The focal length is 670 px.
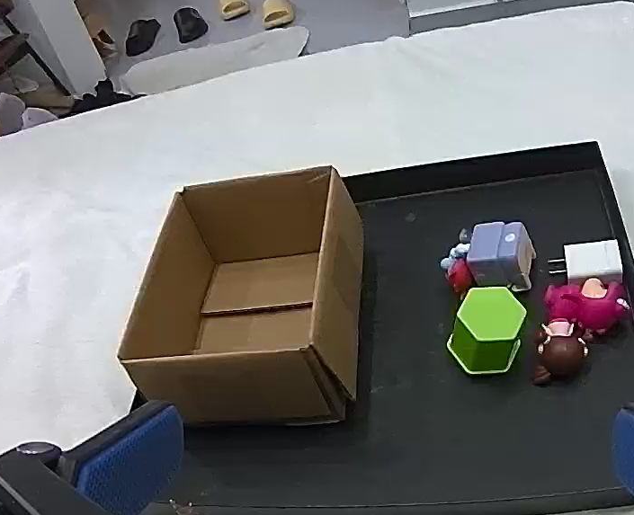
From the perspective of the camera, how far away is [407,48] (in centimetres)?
89.5

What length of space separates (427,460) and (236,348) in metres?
0.20

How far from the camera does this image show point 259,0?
242.0 cm

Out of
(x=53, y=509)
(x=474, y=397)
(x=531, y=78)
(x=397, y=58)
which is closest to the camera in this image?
(x=53, y=509)

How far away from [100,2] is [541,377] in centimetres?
316.0

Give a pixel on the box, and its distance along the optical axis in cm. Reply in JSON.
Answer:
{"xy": [247, 300], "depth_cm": 61.4}

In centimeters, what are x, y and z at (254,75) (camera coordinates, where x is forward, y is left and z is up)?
(97.1, 9.7, 26.9)

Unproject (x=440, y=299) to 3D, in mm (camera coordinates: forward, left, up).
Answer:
(560, -104, -36)

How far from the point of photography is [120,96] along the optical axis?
2092 millimetres

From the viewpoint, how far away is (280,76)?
0.95 metres

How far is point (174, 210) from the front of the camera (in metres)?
0.60

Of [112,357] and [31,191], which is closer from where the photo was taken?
[112,357]

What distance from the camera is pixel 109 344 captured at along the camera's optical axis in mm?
647

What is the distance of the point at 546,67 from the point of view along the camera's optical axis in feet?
2.50

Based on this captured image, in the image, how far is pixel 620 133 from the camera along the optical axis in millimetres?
638

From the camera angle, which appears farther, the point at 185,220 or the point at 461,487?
the point at 185,220

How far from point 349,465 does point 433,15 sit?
5.456 ft

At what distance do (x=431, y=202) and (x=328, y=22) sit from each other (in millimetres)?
1629
